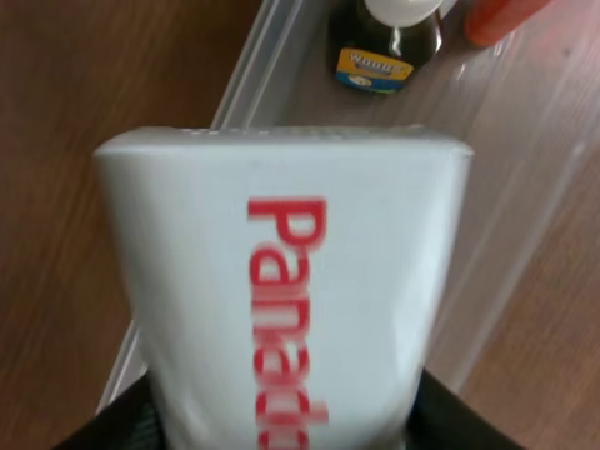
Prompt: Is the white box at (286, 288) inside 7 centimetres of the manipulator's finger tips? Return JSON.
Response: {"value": true}

